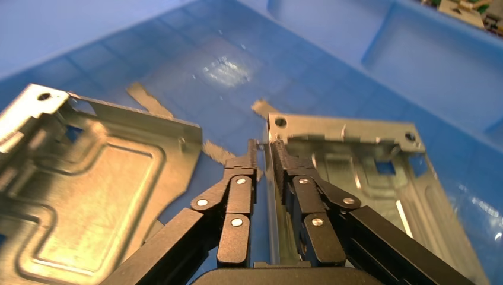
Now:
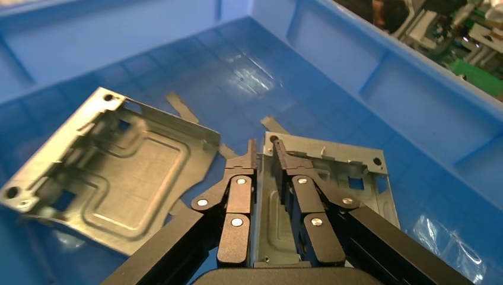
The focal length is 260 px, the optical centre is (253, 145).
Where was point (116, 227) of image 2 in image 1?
[69, 274]
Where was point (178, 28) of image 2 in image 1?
[135, 9]
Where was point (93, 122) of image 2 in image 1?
[21, 132]
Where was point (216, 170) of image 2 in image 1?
[202, 176]
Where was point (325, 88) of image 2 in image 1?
[321, 63]
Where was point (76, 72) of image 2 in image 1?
[4, 72]
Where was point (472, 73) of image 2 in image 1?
hidden
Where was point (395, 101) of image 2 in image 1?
[405, 67]
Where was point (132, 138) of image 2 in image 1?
[86, 148]
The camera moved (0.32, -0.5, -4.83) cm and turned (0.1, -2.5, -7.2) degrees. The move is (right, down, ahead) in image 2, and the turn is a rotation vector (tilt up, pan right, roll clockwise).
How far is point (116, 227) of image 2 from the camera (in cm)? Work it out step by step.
In image 1: (69, 274)
Lens distortion: small
With the camera's turn undone = (69, 274) rotated by (-0.1, 2.5, 7.2) degrees = (71, 248)
Shift in x = 71 - 116 = -45 px
Pixels from centre = 71 - 253 = -182 px
Depth = (focal length * move right - pixels from centre * move ahead) / shift = (260 * 0.32 - (-182) * (-4.83)) / (-45) = (83.2 - 879.06) / (-45) = -795.86 / (-45) = 17.7 cm
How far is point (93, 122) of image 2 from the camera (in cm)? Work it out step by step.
In image 1: (21, 132)
Lens distortion: small
With the camera's turn undone = (21, 132) rotated by (-0.1, 2.5, 7.2) degrees = (44, 106)
Shift in x = 44 - 93 = -49 px
Pixels from centre = 44 - 253 = -209 px
Depth = (focal length * move right - pixels from centre * move ahead) / shift = (260 * 0.32 - (-209) * (-4.83)) / (-49) = (83.2 - 1009.47) / (-49) = -926.27 / (-49) = 18.9 cm
